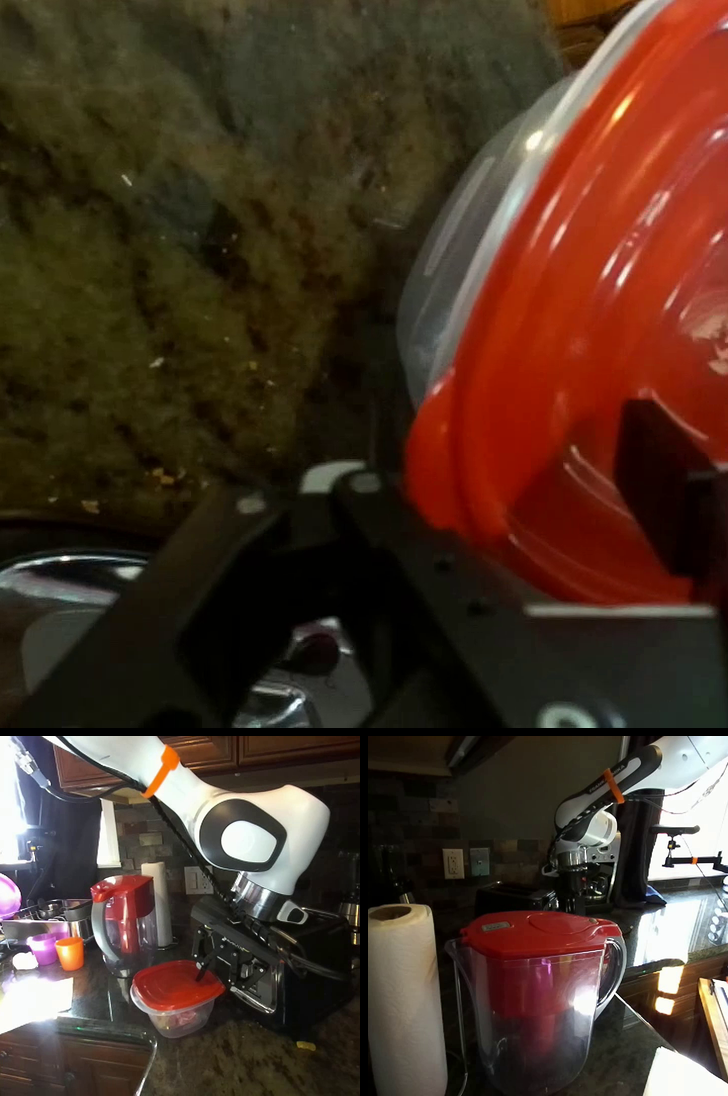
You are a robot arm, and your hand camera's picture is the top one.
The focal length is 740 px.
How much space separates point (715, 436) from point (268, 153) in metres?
0.141

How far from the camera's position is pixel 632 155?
0.146 metres

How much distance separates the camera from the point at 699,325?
17.2 centimetres

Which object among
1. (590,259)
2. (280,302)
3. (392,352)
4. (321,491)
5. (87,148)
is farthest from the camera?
(392,352)

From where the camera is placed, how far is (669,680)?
83mm

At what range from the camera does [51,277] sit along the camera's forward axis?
0.647ft

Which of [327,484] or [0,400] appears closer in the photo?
[327,484]

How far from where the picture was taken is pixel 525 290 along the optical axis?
0.141 m

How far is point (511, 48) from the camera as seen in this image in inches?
9.24

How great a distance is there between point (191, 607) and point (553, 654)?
4.4 centimetres

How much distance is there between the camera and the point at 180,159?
7.98 inches

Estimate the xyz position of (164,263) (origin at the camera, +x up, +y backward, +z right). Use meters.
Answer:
(0.028, -0.208, -0.055)

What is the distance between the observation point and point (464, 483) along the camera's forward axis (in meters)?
0.148

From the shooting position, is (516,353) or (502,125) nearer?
(516,353)

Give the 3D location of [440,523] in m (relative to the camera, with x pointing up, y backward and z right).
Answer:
(-0.032, -0.151, 0.016)

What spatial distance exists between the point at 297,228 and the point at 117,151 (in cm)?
5.4

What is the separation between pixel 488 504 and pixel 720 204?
0.084 m

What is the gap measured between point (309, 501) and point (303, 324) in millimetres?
109

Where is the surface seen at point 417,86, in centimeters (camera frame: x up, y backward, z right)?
(8.4, -22.5, 1.6)

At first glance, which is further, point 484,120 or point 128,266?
point 484,120

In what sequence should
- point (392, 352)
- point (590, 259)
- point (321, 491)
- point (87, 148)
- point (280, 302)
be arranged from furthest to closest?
point (392, 352) → point (280, 302) → point (87, 148) → point (590, 259) → point (321, 491)

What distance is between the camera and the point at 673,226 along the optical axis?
0.159 metres
